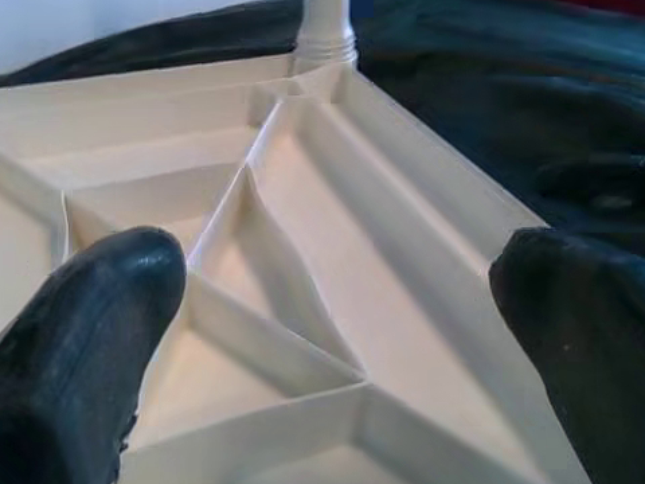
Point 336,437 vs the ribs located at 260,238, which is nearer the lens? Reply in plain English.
Point 336,437 is in front.
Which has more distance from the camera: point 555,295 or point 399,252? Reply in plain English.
The farther one is point 399,252.
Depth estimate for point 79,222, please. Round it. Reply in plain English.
Its depth is about 26 cm.
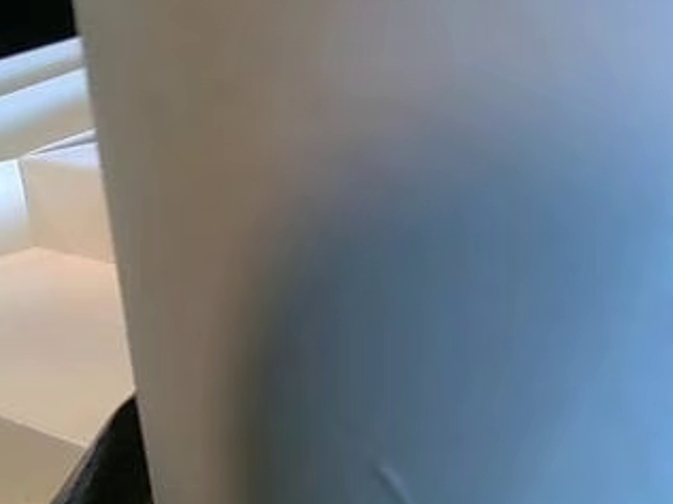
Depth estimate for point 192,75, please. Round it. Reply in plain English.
Its depth is about 5 cm.
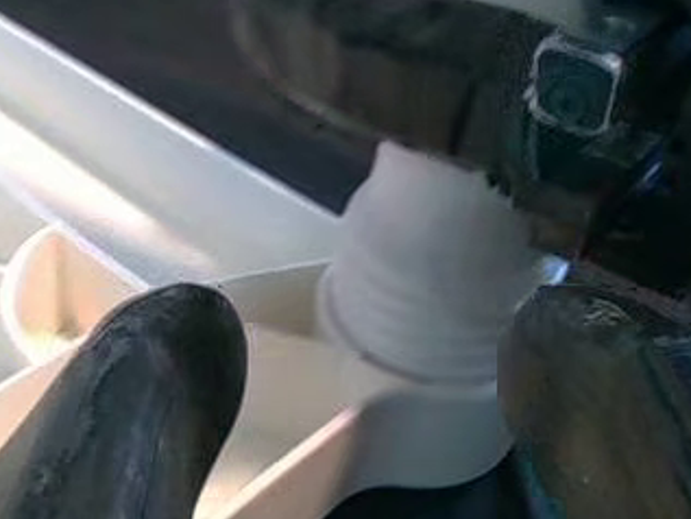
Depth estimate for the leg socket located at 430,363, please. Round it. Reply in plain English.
Its depth is about 17 cm.
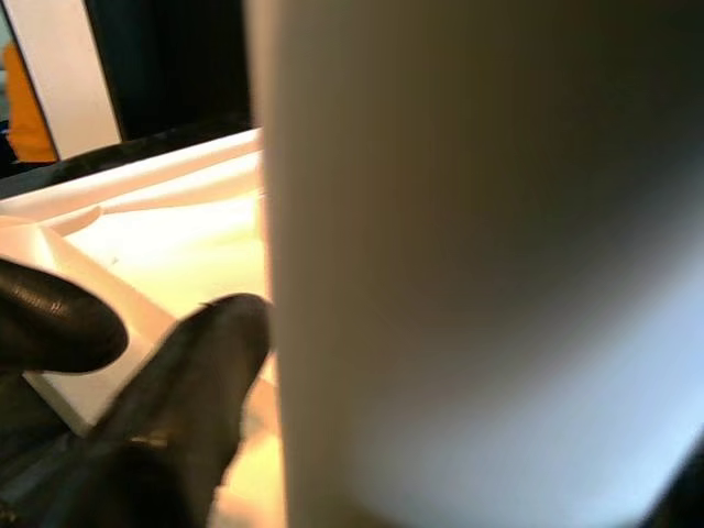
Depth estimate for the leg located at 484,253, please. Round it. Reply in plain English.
Its depth is about 4 cm.
